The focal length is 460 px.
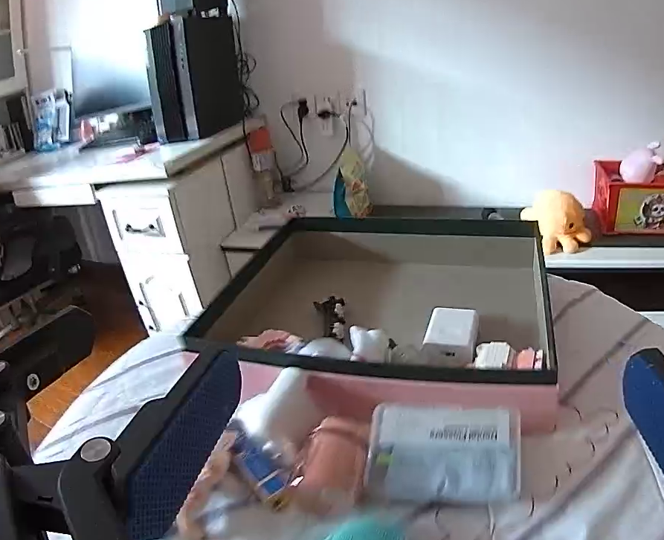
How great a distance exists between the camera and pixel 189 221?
3.977 ft

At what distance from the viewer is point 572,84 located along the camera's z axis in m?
1.136

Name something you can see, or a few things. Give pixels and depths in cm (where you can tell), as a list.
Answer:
- clear wipes pack (445, 451)
- black hair clip (330, 313): 42.9 cm
- white charger (450, 335): 35.2 cm
- low cabinet (646, 280): 103.6 cm

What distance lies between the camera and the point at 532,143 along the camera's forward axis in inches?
49.66

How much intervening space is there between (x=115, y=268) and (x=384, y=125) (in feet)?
5.308

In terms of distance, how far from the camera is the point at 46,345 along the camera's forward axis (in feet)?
0.411

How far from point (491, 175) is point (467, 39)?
1.432 ft

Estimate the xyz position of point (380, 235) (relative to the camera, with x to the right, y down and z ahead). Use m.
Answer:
(0.053, -0.038, 0.505)

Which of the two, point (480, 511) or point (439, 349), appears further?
point (439, 349)

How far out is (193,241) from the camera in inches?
48.50

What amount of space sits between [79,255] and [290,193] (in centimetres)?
97.2

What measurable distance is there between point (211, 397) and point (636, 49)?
1.449 m

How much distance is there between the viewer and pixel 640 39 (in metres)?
0.992

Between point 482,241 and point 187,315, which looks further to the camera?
point 187,315

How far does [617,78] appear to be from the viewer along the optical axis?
3.530ft

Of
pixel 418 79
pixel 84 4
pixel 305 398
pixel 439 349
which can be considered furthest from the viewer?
pixel 84 4

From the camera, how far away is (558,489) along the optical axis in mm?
233

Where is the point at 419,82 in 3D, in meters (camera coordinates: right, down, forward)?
(0.254, -0.572, 1.298)
